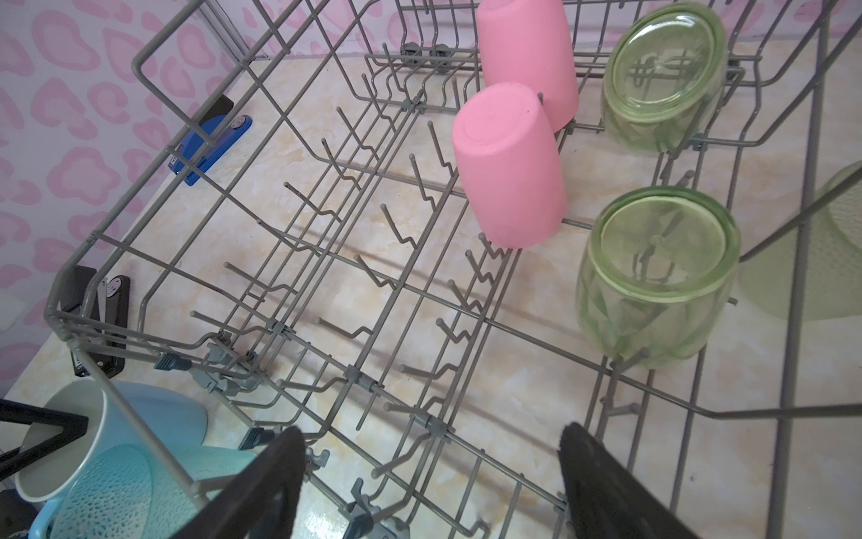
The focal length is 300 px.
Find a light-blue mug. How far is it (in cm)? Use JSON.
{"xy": [175, 416], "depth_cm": 29.8}
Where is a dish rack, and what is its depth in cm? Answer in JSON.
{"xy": [420, 77], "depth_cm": 45.7}
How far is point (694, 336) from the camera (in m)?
0.163
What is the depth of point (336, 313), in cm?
33.8
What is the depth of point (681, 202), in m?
0.158
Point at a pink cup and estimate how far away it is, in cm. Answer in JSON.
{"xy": [507, 156], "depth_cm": 19.0}
